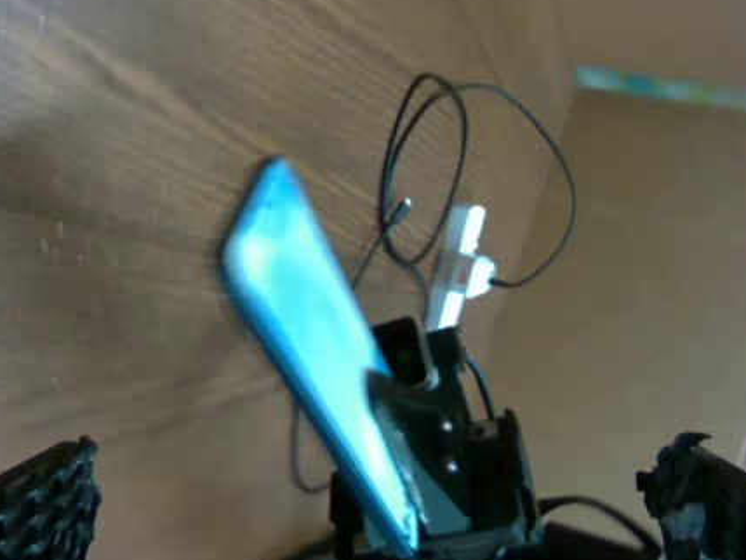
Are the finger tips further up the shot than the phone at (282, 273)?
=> No.
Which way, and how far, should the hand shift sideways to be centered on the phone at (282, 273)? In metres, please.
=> Roughly 0.023 metres to the left for the phone at (282, 273).
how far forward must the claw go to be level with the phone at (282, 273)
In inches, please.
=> Approx. 3.6 inches.
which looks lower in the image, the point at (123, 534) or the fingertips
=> The point at (123, 534) is lower in the image.
